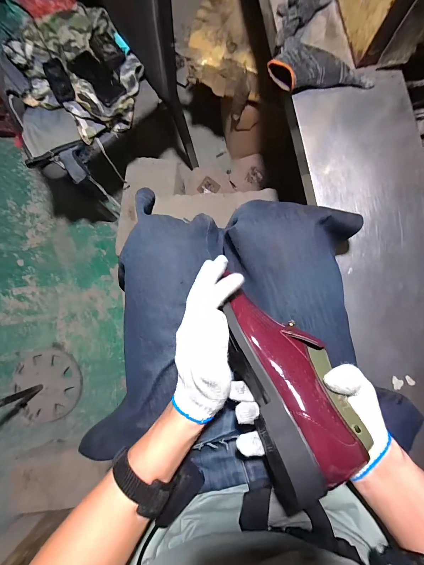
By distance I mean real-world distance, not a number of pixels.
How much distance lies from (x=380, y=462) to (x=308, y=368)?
0.133 m

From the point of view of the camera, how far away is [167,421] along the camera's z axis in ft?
0.993

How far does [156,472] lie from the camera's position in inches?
11.14

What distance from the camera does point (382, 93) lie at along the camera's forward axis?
490mm

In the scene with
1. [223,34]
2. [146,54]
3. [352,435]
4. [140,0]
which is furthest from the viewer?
[223,34]

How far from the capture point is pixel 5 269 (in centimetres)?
120.9

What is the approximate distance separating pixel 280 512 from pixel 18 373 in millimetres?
1226

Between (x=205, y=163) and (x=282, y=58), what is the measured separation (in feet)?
2.462

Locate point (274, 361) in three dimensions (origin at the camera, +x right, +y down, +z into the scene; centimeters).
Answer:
(6.8, 8.5, 29.0)

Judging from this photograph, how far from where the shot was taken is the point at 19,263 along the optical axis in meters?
1.210

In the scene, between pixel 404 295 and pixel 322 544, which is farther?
pixel 404 295

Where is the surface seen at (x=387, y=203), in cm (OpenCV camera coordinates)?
(31.3, -14.1, 47.7)

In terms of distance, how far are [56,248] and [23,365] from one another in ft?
1.724

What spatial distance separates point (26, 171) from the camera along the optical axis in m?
1.254

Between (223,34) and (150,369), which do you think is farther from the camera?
(223,34)

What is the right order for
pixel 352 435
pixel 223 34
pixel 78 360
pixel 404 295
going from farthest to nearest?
pixel 78 360
pixel 223 34
pixel 404 295
pixel 352 435

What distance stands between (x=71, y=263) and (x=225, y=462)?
1.128m

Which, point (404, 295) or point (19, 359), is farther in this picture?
point (19, 359)

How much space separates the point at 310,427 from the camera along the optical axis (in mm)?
253

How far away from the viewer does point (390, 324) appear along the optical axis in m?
0.463

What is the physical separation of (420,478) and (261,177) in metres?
1.123

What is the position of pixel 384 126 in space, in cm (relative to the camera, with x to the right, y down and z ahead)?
(31.5, -28.5, 49.0)

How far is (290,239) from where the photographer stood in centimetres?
36.3
